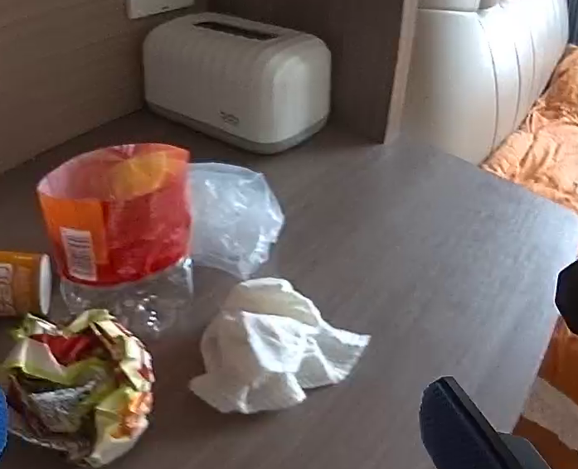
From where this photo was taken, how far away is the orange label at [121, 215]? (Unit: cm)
22.4 centimetres.
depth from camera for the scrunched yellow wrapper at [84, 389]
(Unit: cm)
I'd say 19.1 centimetres.
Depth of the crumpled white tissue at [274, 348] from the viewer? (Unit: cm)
Somewhere near 23.0 centimetres.
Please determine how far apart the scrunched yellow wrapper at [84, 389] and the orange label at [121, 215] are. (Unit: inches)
Best guess: 3.2 inches.
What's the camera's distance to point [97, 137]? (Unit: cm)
46.0 centimetres from the camera.
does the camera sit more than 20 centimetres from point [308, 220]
Yes.
